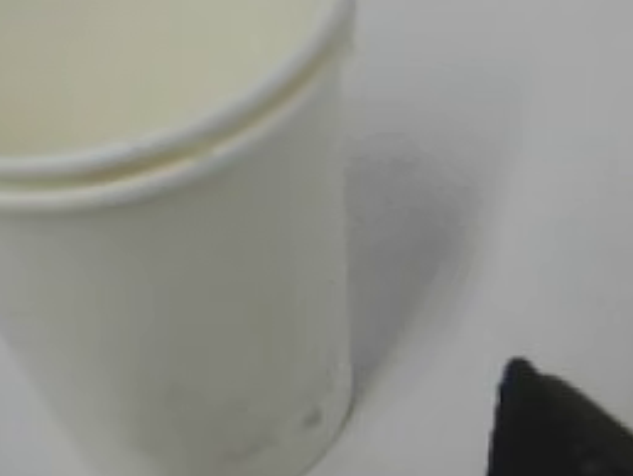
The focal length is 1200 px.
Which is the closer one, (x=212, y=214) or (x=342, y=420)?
(x=212, y=214)

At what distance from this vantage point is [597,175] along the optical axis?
25.3 centimetres

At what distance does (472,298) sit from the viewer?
0.766 feet

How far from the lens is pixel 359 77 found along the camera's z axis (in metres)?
0.289

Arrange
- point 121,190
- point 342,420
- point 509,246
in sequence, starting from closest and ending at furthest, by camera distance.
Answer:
1. point 121,190
2. point 342,420
3. point 509,246

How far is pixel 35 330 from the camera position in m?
0.170

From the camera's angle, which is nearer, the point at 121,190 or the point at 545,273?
the point at 121,190

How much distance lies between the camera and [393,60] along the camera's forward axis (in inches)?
11.50

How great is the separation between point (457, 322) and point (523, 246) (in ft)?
0.076

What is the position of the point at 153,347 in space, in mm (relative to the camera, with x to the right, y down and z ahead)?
(-23, 15, 169)

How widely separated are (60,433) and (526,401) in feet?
0.420

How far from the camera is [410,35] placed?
11.75 inches

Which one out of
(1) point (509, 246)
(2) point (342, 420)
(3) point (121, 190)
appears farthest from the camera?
(1) point (509, 246)

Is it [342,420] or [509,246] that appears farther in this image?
[509,246]

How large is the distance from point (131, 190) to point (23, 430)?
0.094m

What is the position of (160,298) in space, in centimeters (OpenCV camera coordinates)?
(-2.1, 0.8, 16.3)

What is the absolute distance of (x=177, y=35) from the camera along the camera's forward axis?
198 millimetres

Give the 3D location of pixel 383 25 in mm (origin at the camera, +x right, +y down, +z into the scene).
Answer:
(17, -53, 303)

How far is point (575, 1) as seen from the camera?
298mm

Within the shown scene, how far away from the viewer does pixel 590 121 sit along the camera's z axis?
26.6 cm

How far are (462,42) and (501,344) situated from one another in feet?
0.313

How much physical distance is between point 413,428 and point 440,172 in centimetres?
6.7
